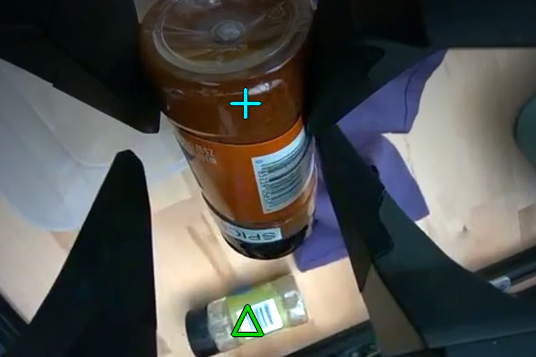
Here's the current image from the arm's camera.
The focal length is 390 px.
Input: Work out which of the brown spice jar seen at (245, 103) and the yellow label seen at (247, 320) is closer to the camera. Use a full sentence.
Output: The brown spice jar seen at (245, 103) and the yellow label seen at (247, 320) differ in depth, and the closer of them is the brown spice jar.
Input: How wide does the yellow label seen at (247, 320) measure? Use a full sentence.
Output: In reality, the yellow label seen at (247, 320) is 0.044 m wide.
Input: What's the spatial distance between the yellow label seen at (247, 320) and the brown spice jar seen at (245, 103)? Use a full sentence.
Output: In the real scene, the yellow label seen at (247, 320) and the brown spice jar seen at (245, 103) are separated by 0.273 m, point to point.
